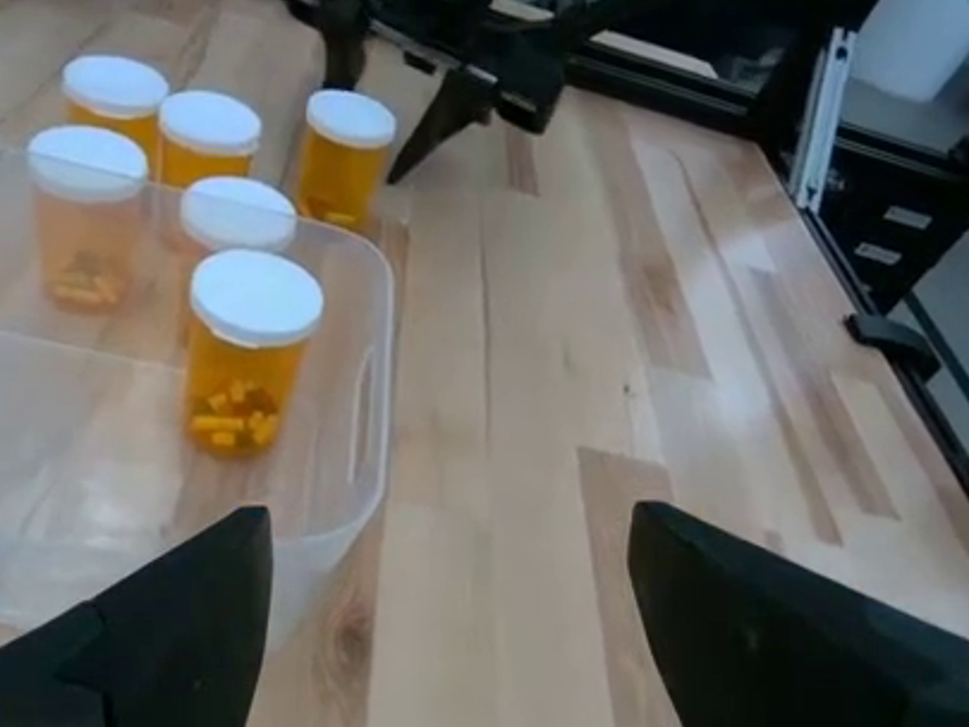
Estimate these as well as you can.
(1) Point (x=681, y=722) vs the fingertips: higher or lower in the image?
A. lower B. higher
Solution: A
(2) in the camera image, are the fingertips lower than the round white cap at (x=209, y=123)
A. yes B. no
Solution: A
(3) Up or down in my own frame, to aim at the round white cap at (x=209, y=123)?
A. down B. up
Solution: B
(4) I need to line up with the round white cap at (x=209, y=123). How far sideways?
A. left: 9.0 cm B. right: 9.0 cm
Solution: A
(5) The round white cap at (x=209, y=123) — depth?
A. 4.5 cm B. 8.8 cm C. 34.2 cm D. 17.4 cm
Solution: C
